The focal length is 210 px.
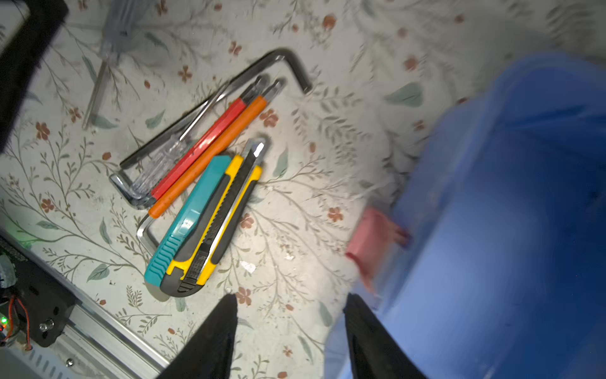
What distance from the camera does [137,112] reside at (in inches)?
8.57

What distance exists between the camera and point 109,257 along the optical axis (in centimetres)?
23.7

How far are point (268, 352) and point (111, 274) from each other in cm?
19.2

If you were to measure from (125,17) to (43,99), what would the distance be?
127 mm

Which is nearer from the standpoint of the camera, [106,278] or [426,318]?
[426,318]

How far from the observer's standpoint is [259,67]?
0.19 m

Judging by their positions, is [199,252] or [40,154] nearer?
[199,252]

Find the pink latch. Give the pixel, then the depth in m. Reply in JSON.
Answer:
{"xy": [371, 242], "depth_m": 0.173}

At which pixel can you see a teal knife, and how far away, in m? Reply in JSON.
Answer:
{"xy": [190, 210], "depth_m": 0.200}

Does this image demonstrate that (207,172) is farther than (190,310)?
No

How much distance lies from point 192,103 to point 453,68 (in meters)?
0.23

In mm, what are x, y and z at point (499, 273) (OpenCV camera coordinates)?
(179, 72, 183)

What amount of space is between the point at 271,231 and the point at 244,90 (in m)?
0.13

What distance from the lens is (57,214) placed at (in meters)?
0.24

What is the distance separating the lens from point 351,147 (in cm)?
19.3

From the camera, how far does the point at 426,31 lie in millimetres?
176

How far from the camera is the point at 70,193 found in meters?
0.24

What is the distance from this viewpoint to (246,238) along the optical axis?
0.21 meters

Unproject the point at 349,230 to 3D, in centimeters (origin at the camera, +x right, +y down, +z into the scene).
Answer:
(5.3, 4.0, 19.9)
